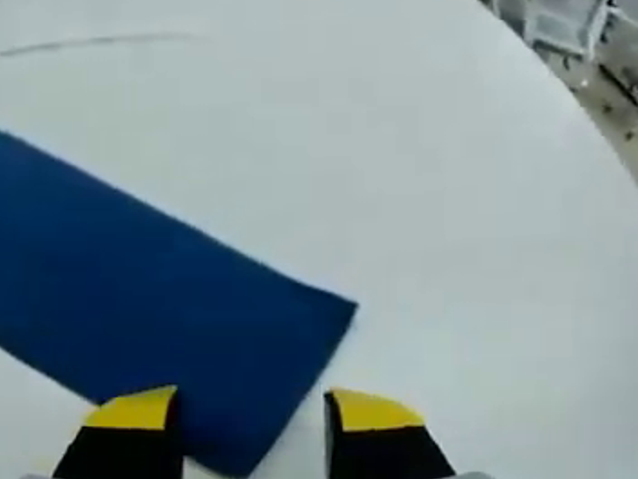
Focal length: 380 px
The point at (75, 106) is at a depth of 248 millimetres.
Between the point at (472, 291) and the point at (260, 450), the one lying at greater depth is the point at (472, 291).
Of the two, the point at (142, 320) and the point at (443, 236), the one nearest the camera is the point at (142, 320).
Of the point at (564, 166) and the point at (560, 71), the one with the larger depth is the point at (560, 71).
